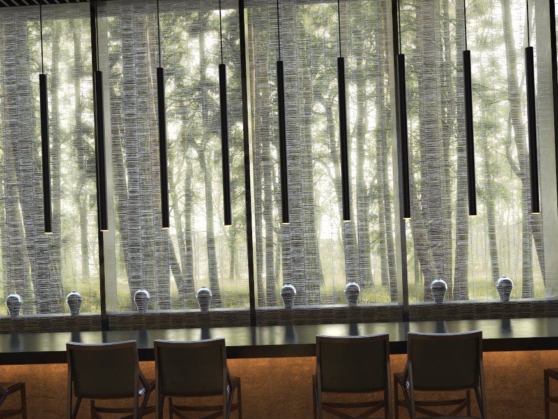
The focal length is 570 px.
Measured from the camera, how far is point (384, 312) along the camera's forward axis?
552 centimetres

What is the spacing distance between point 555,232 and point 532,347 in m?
2.00

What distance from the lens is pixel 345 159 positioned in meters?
4.39

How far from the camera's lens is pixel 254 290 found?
5.54 m

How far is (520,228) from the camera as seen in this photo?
59.7 feet

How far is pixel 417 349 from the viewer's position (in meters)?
3.50

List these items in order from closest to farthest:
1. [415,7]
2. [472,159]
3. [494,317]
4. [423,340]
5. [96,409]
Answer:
[423,340]
[96,409]
[472,159]
[494,317]
[415,7]

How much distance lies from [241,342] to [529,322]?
2403mm

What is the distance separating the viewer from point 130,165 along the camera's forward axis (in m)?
19.0

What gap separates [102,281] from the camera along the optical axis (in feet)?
18.4

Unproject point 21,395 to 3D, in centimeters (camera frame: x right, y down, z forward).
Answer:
(-188, 135, 403)

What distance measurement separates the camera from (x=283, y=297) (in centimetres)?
558

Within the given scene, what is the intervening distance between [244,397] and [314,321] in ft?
4.75

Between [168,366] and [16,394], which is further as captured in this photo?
[16,394]

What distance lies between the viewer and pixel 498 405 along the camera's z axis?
4.18 meters

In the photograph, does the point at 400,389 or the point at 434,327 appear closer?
the point at 400,389

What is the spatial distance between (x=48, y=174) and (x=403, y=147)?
9.18ft

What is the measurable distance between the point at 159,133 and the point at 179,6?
1.98 m

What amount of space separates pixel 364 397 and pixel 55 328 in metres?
3.27

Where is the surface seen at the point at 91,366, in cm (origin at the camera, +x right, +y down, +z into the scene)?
(-121, 102, 359)

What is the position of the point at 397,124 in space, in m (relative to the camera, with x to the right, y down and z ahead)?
(1.15, -0.82, 5.58)

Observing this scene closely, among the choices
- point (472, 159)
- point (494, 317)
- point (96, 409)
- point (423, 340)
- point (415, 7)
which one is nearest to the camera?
point (423, 340)

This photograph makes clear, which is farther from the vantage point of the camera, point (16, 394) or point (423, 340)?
point (16, 394)
